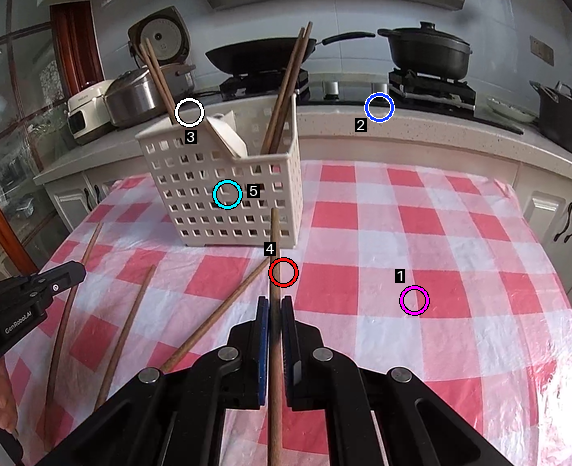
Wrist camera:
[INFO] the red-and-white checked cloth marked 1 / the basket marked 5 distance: 203 mm.
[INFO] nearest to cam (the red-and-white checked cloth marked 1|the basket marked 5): The red-and-white checked cloth.
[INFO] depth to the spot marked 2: 413 mm.
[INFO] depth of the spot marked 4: 249 mm.
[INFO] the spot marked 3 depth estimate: 261 mm.
